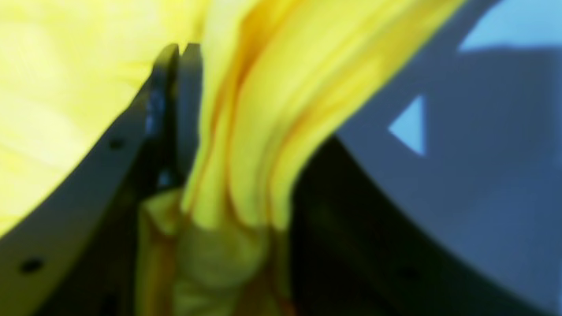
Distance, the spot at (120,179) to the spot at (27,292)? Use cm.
Around 2.5 cm, point to point.
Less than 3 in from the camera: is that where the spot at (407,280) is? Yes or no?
Yes.
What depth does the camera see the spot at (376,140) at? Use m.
0.116 m.
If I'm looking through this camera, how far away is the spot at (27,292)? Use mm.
50 mm.
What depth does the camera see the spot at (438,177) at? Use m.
Approximately 0.117 m.
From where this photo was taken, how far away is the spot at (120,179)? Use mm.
Close to 71 mm.
